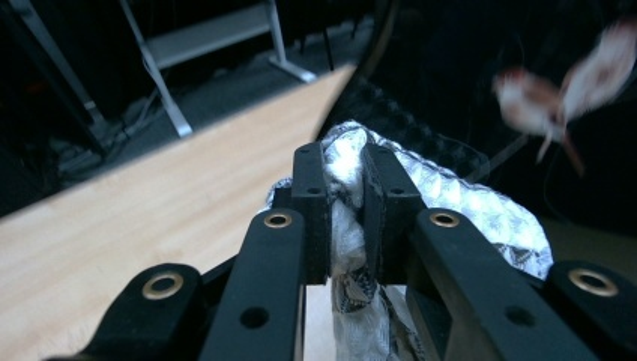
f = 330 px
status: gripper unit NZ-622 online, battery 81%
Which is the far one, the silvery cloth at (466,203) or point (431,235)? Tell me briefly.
the silvery cloth at (466,203)
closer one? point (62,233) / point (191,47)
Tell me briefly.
Looks like point (62,233).
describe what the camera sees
A black two-jaw gripper is pinching a silvery-white cloth with a dark pattern, next to a light wood tabletop, with a dark surface showing blurry bird pictures at upper right and metal legs on a dark floor behind.
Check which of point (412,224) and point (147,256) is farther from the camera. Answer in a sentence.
That's point (147,256).
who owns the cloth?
Can't tell who owns it from the photo.
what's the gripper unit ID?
NZ-622
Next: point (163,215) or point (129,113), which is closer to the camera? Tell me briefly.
Going with point (163,215).
